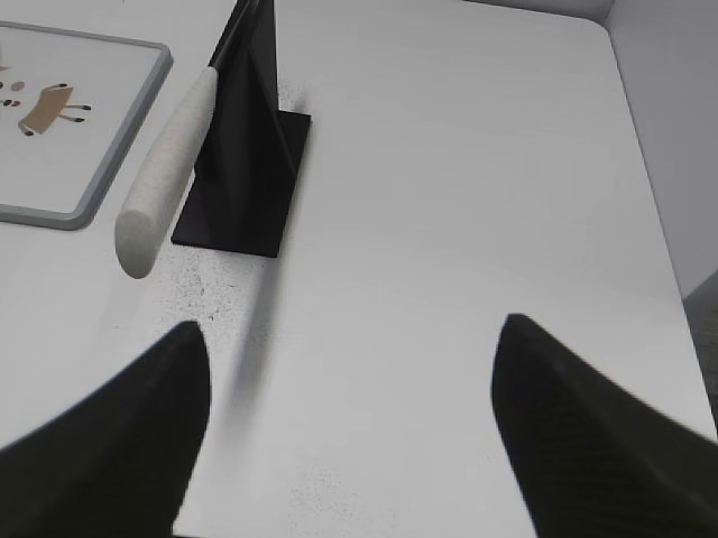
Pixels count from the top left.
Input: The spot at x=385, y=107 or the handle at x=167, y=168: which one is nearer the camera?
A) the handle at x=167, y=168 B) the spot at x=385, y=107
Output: A
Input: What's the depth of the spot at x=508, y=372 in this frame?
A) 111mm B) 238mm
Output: A
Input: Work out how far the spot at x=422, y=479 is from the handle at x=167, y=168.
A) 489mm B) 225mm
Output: B
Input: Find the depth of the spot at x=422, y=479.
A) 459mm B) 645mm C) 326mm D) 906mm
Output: C
